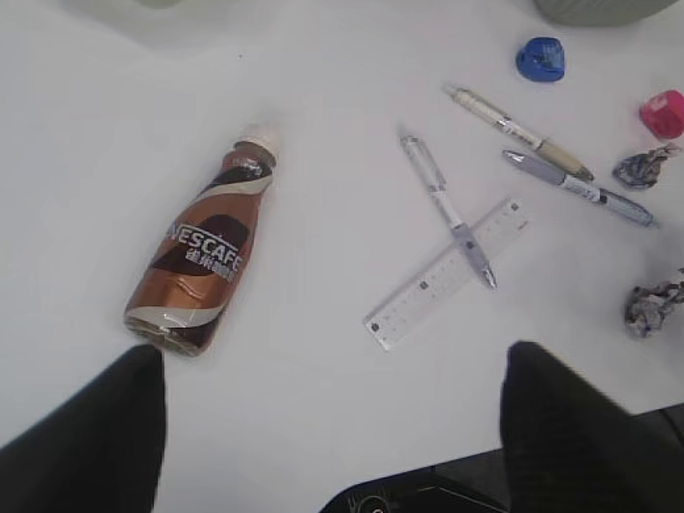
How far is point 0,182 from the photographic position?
1.447 ft

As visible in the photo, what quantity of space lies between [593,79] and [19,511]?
2.007 ft

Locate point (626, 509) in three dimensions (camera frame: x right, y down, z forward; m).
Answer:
(0.033, 0.029, 0.078)

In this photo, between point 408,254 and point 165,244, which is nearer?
point 165,244

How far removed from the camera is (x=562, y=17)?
1.922 ft

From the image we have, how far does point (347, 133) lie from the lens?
1.691 ft

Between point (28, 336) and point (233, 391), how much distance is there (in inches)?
5.45

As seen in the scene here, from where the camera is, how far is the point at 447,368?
487mm

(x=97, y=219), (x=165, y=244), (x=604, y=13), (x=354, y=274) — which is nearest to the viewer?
(x=165, y=244)

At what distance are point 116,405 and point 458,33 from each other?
1.762 feet

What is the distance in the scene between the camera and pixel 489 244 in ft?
1.68

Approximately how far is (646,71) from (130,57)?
0.46 meters

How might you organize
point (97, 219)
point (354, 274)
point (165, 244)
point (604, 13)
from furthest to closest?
point (604, 13) > point (354, 274) > point (97, 219) > point (165, 244)

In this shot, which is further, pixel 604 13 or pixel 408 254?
pixel 604 13

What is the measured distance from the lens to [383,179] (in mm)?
513

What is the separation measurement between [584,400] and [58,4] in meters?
0.51

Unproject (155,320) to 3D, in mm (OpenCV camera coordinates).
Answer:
(-112, 38, 391)

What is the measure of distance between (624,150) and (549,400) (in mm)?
536

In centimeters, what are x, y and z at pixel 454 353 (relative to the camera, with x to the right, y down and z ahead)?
(8.4, 7.2, 49.1)

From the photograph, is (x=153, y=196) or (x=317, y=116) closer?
(x=153, y=196)

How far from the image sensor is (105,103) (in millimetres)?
473

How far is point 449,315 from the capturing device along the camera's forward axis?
49.8 cm

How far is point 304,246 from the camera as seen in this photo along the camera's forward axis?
48.3 cm
